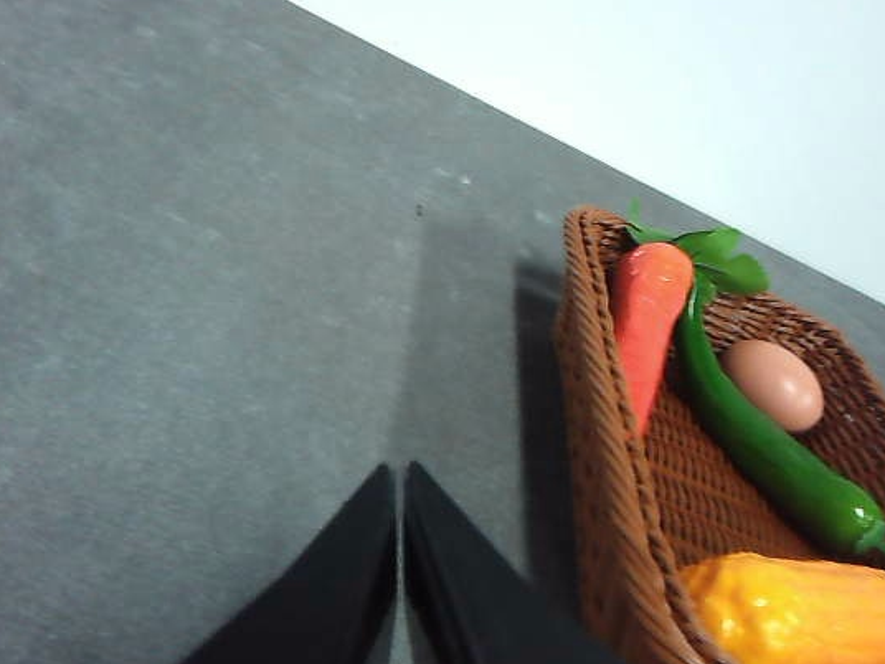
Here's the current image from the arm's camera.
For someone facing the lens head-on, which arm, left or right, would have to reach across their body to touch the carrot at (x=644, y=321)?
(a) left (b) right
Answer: b
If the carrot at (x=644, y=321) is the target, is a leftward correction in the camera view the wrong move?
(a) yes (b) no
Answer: a
